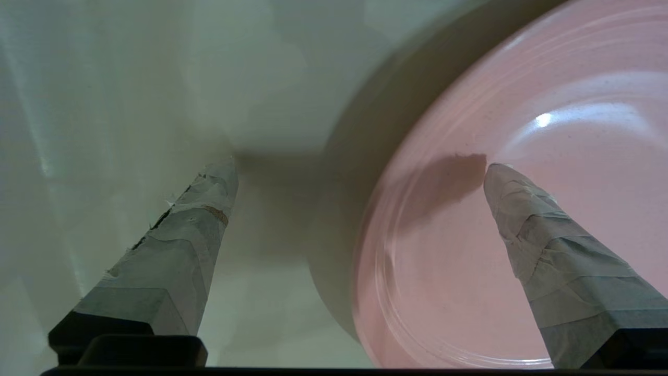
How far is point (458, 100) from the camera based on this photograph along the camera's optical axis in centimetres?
13.0

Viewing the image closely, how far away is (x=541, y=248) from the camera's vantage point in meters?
0.094

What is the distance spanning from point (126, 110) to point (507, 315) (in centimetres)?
19.3

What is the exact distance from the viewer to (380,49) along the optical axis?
0.128 m

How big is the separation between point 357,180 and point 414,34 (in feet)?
0.203

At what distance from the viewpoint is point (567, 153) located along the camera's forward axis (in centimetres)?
14.1

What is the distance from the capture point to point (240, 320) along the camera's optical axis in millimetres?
162

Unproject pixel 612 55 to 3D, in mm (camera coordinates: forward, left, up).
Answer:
(126, -106, 52)

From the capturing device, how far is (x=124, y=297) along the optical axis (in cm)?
7.4

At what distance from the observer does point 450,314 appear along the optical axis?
0.542 ft

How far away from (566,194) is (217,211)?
142 mm

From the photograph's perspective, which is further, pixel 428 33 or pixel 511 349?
pixel 511 349

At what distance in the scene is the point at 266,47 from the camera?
0.123m

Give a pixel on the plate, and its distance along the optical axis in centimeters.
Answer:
(460, 258), 15.5 centimeters

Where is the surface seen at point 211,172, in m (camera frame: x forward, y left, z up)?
(0.118, 0.043, 0.007)

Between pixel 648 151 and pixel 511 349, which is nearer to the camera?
pixel 648 151

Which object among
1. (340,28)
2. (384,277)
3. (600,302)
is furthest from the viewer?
(384,277)

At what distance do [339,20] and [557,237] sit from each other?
100 mm
